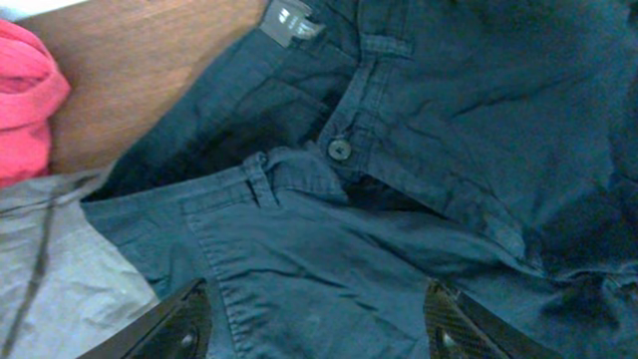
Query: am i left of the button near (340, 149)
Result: Yes
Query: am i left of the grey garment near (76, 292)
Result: No
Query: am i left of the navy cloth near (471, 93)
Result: Yes
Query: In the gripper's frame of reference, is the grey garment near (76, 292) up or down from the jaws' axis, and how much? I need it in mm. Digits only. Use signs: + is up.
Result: -97
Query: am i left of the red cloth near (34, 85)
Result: No
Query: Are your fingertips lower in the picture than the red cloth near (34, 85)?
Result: Yes
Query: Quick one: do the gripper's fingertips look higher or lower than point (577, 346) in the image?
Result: Higher
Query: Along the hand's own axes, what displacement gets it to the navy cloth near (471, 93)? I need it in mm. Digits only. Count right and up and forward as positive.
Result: [124, 21, 197]
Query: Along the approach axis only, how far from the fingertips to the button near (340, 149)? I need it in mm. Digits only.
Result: 166
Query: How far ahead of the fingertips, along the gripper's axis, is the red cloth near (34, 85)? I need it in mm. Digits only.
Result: 190
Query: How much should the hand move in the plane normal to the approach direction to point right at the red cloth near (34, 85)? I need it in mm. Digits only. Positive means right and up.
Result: [-226, 28]
